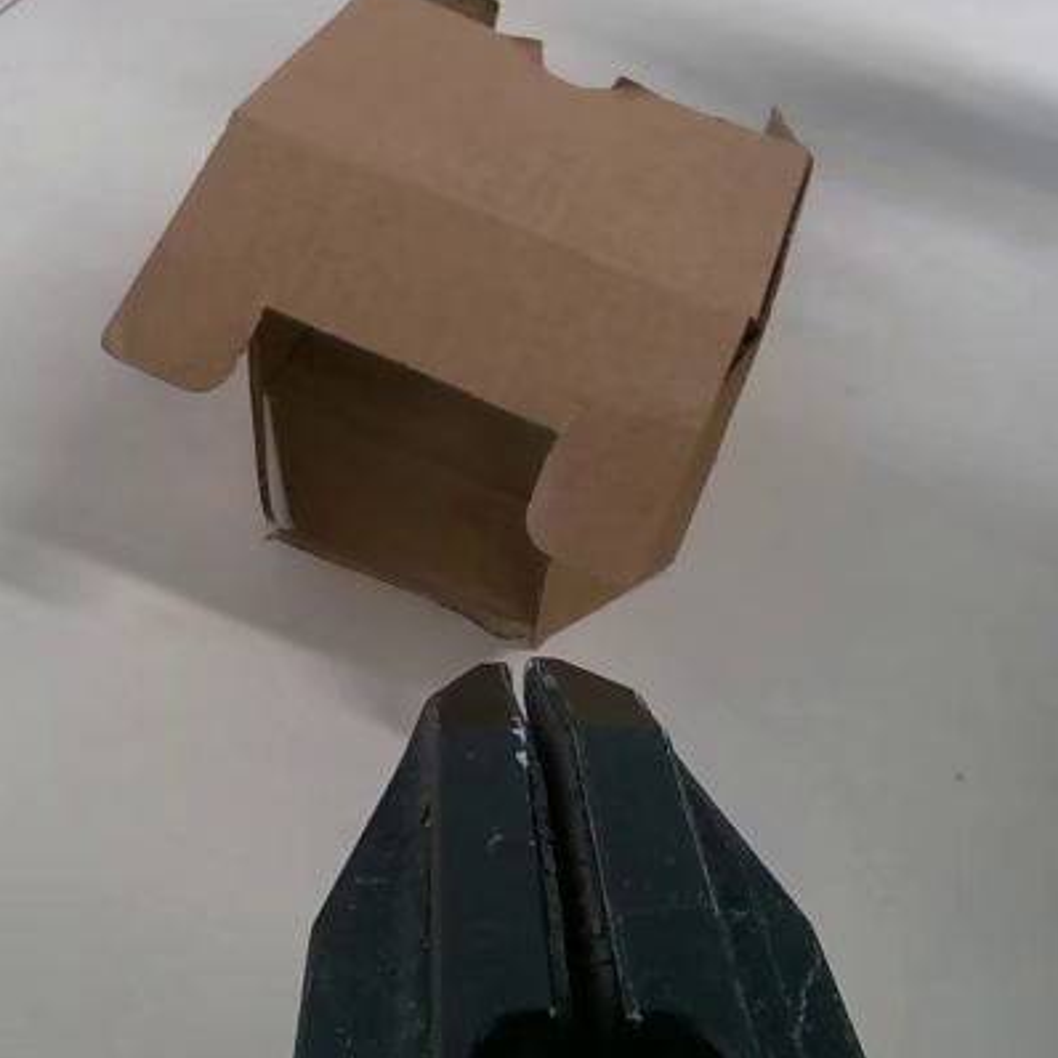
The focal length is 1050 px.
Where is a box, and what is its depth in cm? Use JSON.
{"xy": [493, 275], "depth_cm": 17.6}
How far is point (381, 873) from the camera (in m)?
0.067
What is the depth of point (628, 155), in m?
0.197
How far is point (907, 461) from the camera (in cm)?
24.9
